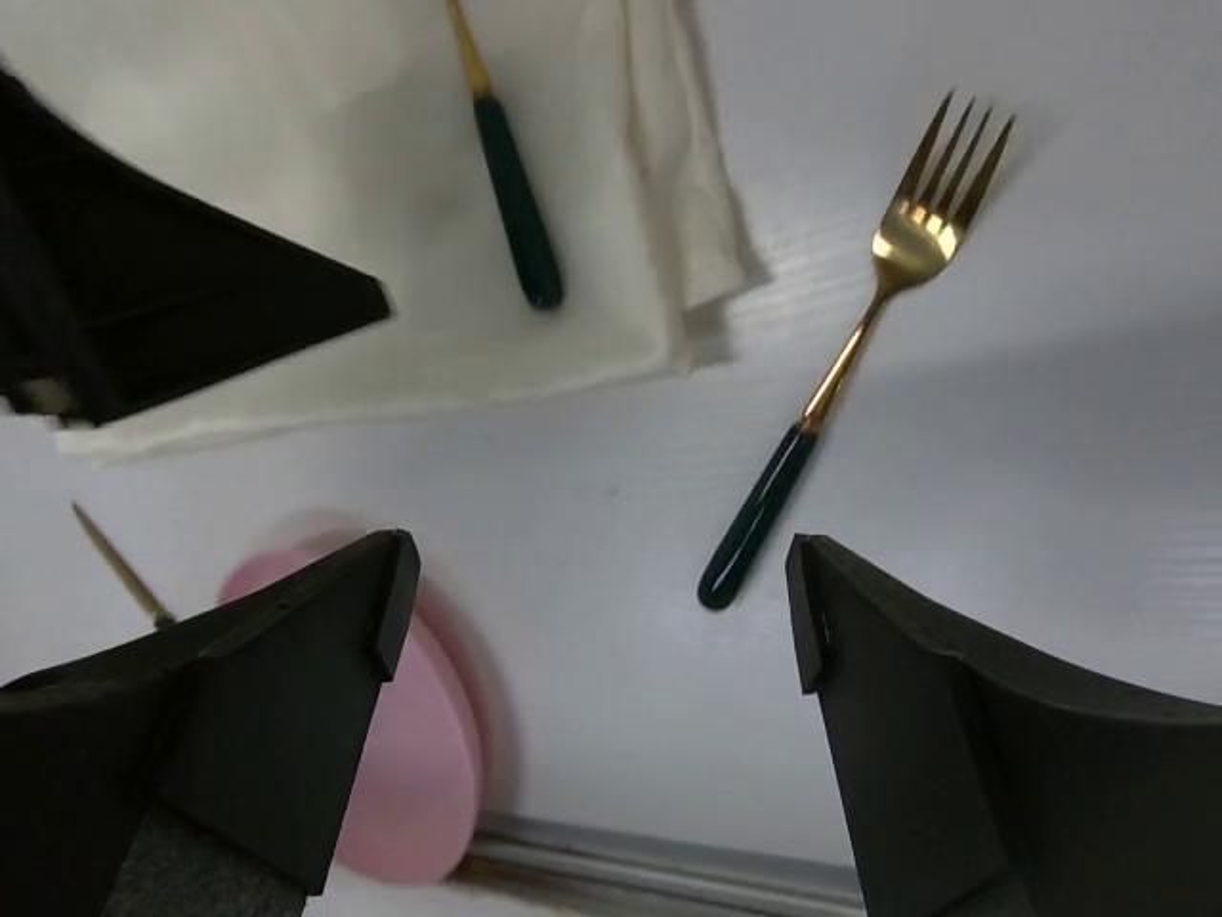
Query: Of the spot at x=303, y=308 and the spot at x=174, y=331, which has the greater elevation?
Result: spot at x=174, y=331
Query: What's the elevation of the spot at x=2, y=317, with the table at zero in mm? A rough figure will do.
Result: 165
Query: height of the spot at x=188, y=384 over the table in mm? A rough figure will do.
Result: 137
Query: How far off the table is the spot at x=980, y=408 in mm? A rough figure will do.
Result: 0
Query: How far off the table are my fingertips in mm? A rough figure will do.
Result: 134
